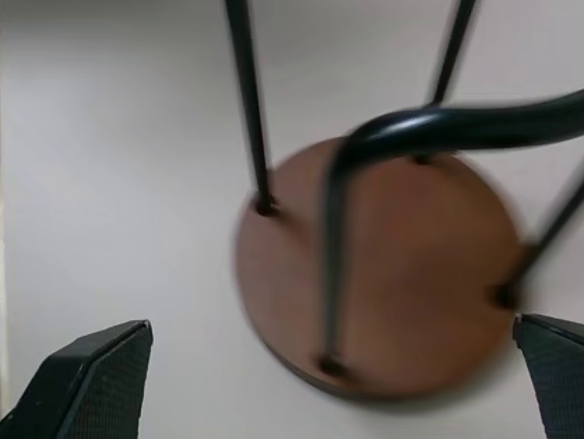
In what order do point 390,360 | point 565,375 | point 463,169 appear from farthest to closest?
point 463,169, point 390,360, point 565,375

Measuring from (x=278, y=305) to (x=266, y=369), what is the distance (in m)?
0.023

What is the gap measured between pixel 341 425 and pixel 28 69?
209 millimetres

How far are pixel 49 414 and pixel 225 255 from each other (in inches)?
5.55

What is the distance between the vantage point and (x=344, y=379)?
0.586ft

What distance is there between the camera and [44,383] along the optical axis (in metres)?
0.069

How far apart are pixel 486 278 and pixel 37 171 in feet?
0.592

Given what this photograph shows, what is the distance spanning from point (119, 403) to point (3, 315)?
14.1cm

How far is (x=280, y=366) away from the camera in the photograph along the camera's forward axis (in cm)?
18.5

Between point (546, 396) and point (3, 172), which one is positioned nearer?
point (546, 396)

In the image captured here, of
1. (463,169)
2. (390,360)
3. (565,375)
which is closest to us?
(565,375)

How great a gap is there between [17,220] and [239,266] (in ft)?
0.303

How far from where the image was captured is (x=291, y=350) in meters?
0.185

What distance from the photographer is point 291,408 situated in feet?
0.585

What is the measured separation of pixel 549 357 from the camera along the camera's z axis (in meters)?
0.090

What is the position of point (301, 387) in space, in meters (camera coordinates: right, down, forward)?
(0.003, 0.057, 0.182)

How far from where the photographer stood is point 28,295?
0.199 meters

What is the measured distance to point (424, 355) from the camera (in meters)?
0.181

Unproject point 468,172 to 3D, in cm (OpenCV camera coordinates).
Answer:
(6.8, -1.8, 21.6)

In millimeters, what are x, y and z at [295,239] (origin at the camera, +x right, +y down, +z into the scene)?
(1, 8, 204)

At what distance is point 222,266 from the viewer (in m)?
0.202

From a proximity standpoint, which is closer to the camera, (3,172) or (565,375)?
(565,375)

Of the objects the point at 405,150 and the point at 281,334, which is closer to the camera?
the point at 405,150
